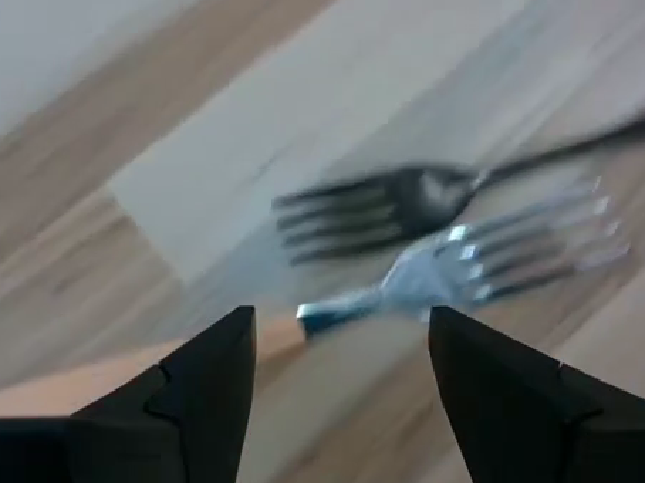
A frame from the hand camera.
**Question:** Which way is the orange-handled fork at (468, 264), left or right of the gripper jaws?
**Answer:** Right, judging by the image.

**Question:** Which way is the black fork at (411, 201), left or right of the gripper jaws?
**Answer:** Right, judging by the image.

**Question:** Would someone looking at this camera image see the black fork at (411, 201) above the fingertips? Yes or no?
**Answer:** Yes.

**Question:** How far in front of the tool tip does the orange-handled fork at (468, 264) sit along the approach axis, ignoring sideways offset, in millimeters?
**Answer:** The orange-handled fork at (468, 264) is 33mm ahead.

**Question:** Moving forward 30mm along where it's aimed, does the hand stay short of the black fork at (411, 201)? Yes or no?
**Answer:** yes

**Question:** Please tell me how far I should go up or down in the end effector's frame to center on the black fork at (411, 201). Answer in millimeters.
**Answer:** Move the gripper 20mm up.

